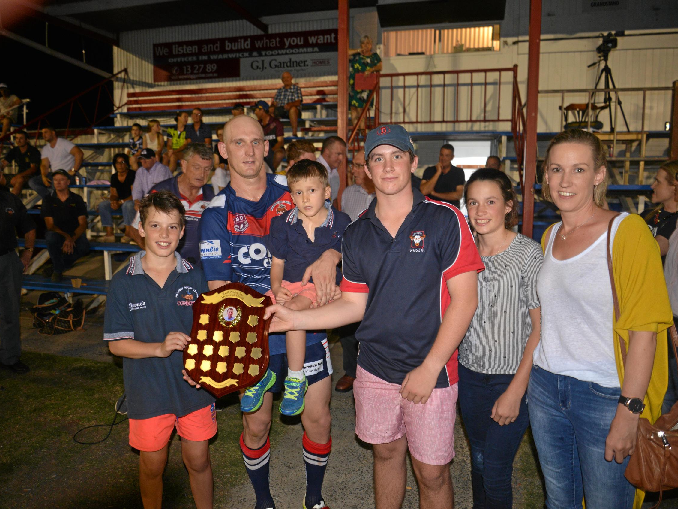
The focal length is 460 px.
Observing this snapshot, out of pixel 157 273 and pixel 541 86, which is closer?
pixel 157 273

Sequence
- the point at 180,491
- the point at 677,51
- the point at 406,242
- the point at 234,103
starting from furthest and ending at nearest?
the point at 234,103 → the point at 677,51 → the point at 180,491 → the point at 406,242

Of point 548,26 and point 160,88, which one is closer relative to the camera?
point 548,26

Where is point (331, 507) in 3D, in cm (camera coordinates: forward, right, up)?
(296, -5, -164)

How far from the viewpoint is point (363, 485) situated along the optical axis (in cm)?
321

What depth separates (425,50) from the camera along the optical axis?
13.2 m

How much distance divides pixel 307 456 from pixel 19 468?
92.2 inches

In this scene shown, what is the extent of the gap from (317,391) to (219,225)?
1.15 meters

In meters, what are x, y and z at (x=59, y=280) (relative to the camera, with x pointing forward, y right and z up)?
(7.32, -4.54, -0.41)

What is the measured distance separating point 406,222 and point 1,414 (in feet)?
14.7

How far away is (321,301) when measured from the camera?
7.96 feet

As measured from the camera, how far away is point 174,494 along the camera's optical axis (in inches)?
123

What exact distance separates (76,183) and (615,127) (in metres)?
12.3

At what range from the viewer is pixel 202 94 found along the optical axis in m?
15.7

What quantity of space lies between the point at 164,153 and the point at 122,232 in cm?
223

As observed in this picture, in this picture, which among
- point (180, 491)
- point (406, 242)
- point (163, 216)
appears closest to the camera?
point (406, 242)

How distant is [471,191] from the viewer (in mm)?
2399

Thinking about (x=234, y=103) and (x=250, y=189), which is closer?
(x=250, y=189)

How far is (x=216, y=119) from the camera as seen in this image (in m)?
15.2

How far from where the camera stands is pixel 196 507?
2668mm

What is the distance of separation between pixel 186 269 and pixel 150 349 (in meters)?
0.52

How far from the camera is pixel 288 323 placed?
227 cm

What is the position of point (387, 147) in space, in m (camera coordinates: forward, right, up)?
(2.07, 0.22, 0.49)
